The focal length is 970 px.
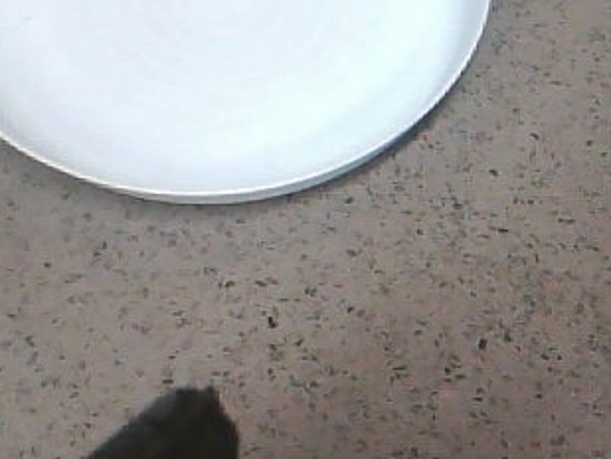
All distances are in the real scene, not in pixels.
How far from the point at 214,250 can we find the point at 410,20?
107mm

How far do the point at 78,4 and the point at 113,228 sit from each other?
0.088 metres

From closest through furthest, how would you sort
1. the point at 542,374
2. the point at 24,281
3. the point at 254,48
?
the point at 542,374
the point at 24,281
the point at 254,48

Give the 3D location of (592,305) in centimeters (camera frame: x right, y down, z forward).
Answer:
(8.6, 2.3, 28.4)

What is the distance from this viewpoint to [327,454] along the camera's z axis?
268mm

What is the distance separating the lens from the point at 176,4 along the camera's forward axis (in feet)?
1.126

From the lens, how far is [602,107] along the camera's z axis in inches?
12.52

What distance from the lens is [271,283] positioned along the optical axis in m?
0.293

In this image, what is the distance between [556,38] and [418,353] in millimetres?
128

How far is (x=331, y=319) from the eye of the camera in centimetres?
28.7

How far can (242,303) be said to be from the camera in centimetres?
29.1

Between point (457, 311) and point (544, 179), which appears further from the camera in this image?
point (544, 179)

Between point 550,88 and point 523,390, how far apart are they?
109mm

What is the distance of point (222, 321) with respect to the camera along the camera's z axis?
0.288m

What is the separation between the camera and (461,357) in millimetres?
278

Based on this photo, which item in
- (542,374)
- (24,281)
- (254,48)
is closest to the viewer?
(542,374)

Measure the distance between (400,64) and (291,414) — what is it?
12.4 centimetres

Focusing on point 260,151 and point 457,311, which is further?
point 260,151

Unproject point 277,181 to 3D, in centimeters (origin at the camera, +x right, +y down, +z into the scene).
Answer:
(-0.8, -1.5, 29.6)

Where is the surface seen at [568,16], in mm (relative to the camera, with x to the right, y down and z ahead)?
(93, -76, 337)

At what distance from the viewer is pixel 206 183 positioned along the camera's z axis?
0.301 meters

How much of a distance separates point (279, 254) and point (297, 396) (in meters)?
0.046
